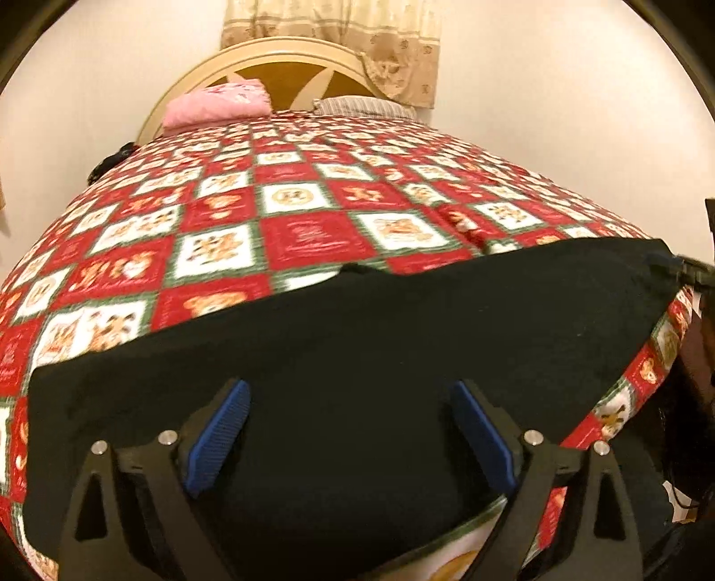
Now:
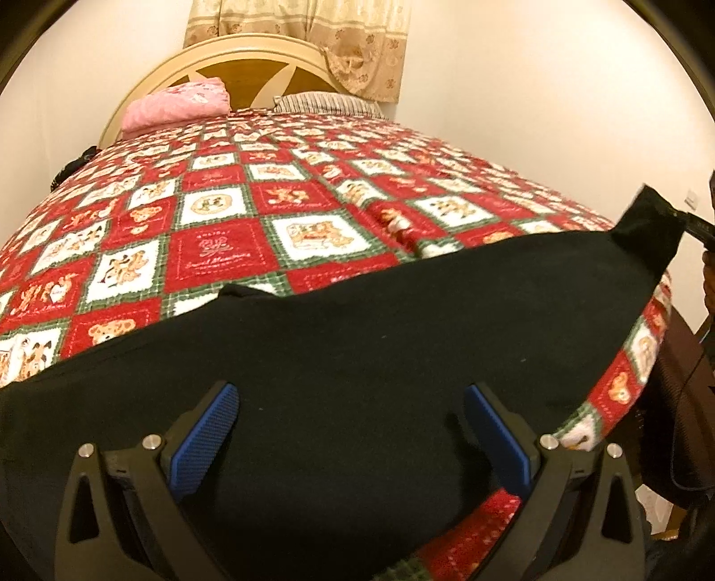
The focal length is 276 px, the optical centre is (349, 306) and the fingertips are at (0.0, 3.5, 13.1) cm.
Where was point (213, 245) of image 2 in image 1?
[308, 232]
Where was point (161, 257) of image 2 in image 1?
[257, 239]
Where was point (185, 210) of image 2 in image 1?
[267, 200]
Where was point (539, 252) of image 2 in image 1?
[580, 255]
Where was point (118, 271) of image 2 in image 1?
[208, 250]
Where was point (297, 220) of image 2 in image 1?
[380, 216]
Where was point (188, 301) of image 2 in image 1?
[300, 278]
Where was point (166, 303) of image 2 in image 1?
[275, 280]
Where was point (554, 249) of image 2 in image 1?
[592, 252]
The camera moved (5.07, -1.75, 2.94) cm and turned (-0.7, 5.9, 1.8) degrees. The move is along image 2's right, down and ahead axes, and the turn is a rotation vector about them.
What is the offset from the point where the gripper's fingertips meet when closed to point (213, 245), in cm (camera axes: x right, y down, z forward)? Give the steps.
Match in image 1: (308, 232)
Lens distortion: too large to triangulate
Depth: about 20.9 cm
Right of the camera: about -11.5 cm
Down from the camera: about -5.2 cm
From the fingertips = (right, down, depth) - fingertips = (-11.5, -5.2, 20.9) - (0.0, 3.5, 13.1) = (-11.5, -8.7, 7.8) cm
Would closing now pinch that exact spot? no
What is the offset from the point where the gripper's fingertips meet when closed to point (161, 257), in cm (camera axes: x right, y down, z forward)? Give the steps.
Match in image 1: (257, 239)
Lens distortion: too large to triangulate
Depth: about 19.0 cm
Right of the camera: about -15.7 cm
Down from the camera: about -4.2 cm
From the fingertips = (right, down, depth) - fingertips = (-15.7, -4.2, 19.0) - (0.0, 3.5, 13.1) = (-15.7, -7.7, 5.9) cm
Would closing now pinch that exact spot? no
